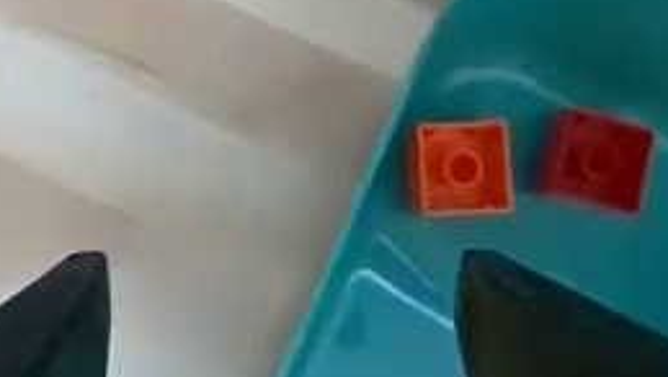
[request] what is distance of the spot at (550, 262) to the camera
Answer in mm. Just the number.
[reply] 327
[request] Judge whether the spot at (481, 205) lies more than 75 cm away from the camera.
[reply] no
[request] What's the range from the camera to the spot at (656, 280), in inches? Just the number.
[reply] 13.1
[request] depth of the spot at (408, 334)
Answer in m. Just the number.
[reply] 0.316
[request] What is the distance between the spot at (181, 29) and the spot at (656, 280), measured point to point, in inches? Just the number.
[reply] 7.9
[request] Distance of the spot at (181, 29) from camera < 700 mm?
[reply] yes
